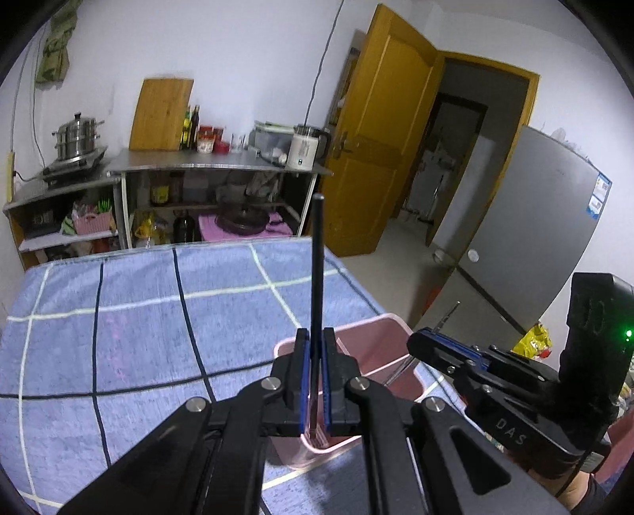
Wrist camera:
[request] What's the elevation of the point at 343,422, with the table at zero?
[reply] 23.1 centimetres
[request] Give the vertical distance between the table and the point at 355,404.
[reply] 23.0 centimetres
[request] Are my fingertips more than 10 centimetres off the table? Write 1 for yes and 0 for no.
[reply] 1
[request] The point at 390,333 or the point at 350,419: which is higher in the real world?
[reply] The point at 350,419
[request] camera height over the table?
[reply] 30.1 centimetres
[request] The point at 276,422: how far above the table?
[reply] 22.7 centimetres
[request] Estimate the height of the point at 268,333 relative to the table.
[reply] 0.0 centimetres
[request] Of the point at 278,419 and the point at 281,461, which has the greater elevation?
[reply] The point at 278,419
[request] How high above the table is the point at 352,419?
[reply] 23.1 centimetres
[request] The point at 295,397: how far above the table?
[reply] 22.7 centimetres
